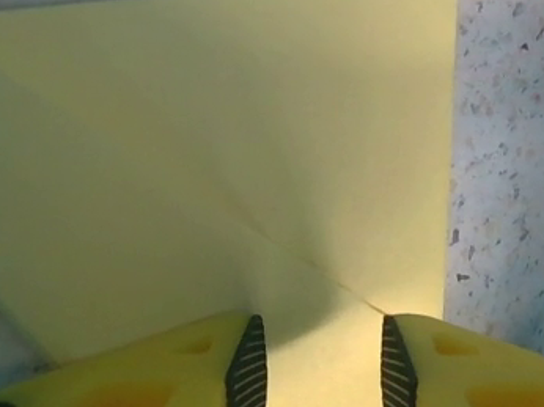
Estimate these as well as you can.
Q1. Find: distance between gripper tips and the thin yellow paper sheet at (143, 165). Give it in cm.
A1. 3.9cm.

